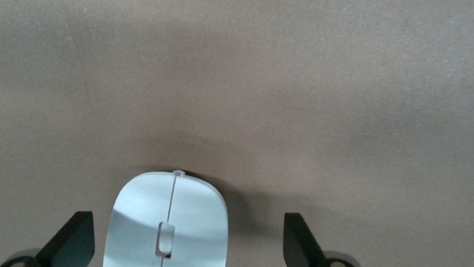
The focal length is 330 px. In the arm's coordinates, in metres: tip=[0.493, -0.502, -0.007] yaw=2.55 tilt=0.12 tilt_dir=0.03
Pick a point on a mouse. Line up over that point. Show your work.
Mouse: at (166, 243)
Spot straight below the gripper: (188, 231)
Offset right in the image ~ -0.006 m
Offset up in the image ~ 0.007 m, ignoring height (the point only appears below the landing spot because of the viewpoint)
Image right, in the arm's axes = (cos(yaw), sin(yaw)) = (cos(2.55), sin(2.55)) = (-0.830, 0.558)
Image up, in the arm's axes = (-sin(yaw), cos(yaw)) = (-0.558, -0.830)
Move = offset right * image right + offset up * image up = -0.006 * (-0.830, 0.558) + 0.007 * (-0.558, -0.830) = (0.001, -0.009) m
New position = tip + move = (0.493, -0.502) + (0.001, -0.009) = (0.494, -0.511) m
Distance to move = sqrt(0.001**2 + (-0.009)**2) = 0.009 m
Lined up before moving (within 0.02 m)? 0.009 < 0.02, so yes
